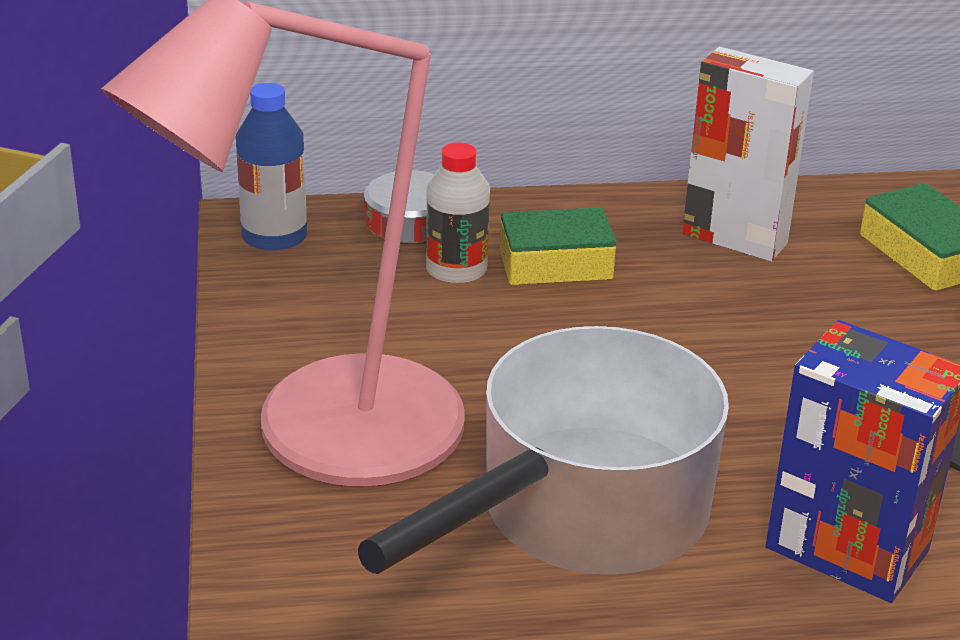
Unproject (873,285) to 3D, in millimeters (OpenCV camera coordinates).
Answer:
(350, -31, 1468)

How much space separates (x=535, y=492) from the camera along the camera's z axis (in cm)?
112.4

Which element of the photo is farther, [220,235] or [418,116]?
[220,235]

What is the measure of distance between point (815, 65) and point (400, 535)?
3.520 feet

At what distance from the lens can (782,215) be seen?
4.855 feet

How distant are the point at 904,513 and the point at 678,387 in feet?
0.680

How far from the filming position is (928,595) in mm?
1136

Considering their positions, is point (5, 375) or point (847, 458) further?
point (5, 375)

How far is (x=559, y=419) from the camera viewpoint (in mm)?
1268

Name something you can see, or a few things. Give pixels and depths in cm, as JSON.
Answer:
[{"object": "box", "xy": [864, 458], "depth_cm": 108.5}, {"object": "sponge", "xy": [557, 246], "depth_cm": 143.4}]

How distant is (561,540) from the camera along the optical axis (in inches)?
44.71

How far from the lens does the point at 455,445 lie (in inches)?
49.15

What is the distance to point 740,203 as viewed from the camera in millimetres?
1483

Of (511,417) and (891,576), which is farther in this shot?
(511,417)

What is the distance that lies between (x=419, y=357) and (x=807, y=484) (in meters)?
0.368

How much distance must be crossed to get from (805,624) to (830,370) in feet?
0.574

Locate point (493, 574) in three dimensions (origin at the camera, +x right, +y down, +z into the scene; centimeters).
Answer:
(0.9, 17.6, 114.3)

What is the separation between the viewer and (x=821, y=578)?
1.148m
